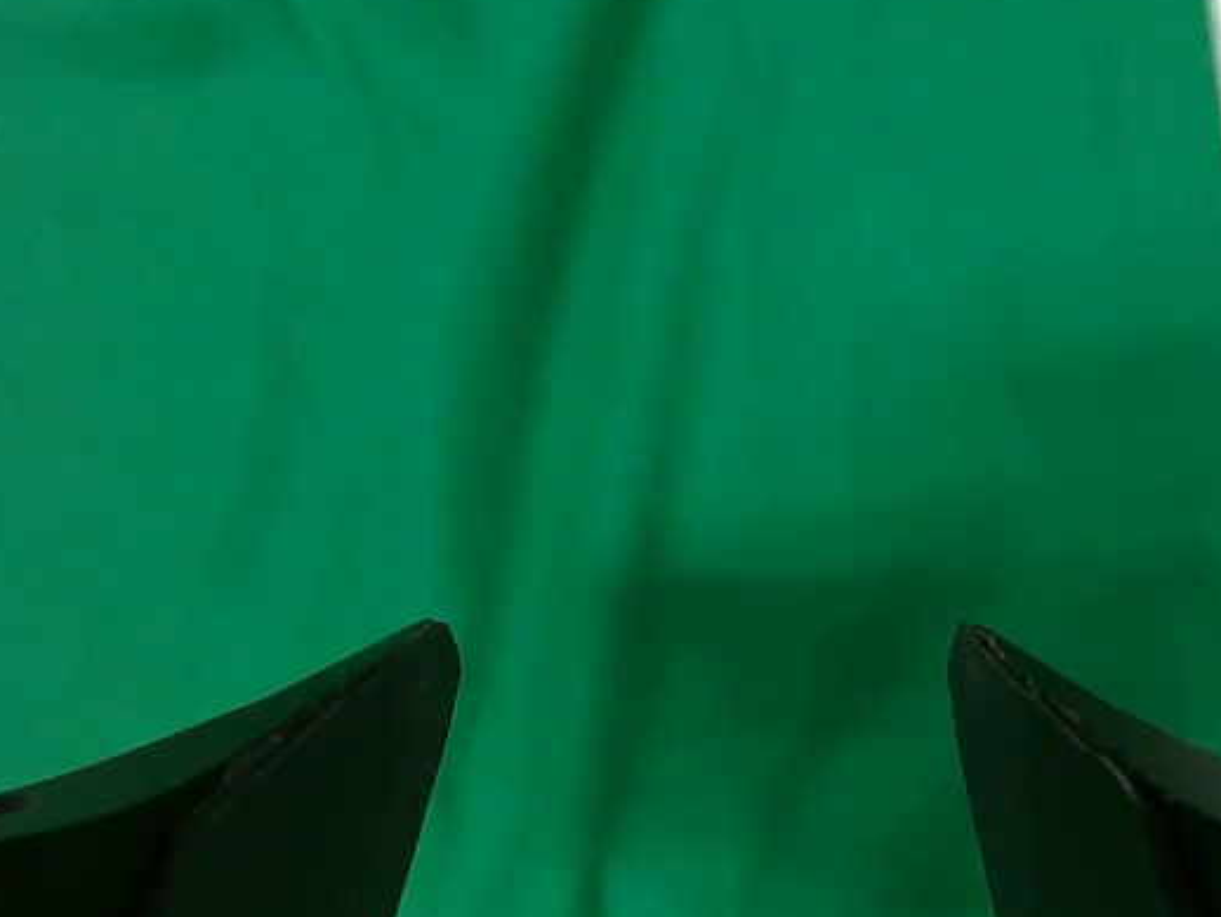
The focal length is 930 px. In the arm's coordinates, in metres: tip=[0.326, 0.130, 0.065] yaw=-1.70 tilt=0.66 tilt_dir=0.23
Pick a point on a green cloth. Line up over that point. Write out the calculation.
Green cloth: pixel (696, 331)
Where the gripper would land: (772, 563)
Gap right in the picture ≈ -0.016 m
Gap up in the picture ≈ 0.047 m
Picture right, in the arm's axes = (cos(yaw), sin(yaw)) = (cos(-1.70), sin(-1.70)) = (-0.129, -0.992)
Picture up, in the arm's axes = (-sin(yaw), cos(yaw)) = (0.992, -0.129)
Move = gap right × picture right + gap up × picture up = -0.016 × (-0.129, -0.992) + 0.047 × (0.992, -0.129) = (0.049, 0.010) m
New position = tip + move = (0.326, 0.130) + (0.049, 0.010) = (0.375, 0.140) m
Distance to move = √(0.049² + 0.010²) = 0.050 m
Lined up to begin with (within 0.02 m)? 0.050 ≥ 0.02, so no
